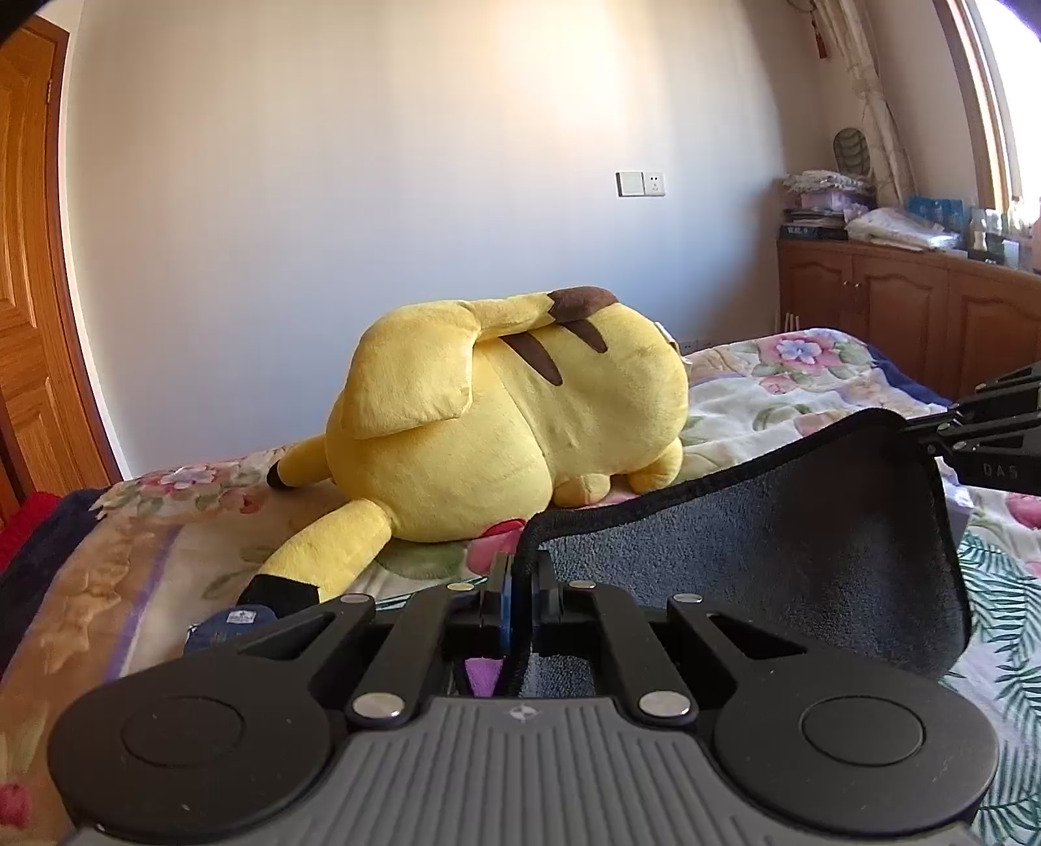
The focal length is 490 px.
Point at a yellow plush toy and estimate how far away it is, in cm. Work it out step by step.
Location: (472, 415)
Endpoints: (403, 308), (479, 535)
Span in the image = sqrt((479 - 403)^2 + (535 - 308)^2) = 239 px
Physical span: about 21.8 cm
Distance = focal length * physical span / span in the image = 490 * 21.8 / 239 = 44.7 cm
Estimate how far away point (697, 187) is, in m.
1.388
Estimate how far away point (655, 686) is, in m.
0.063
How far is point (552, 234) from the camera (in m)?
1.354
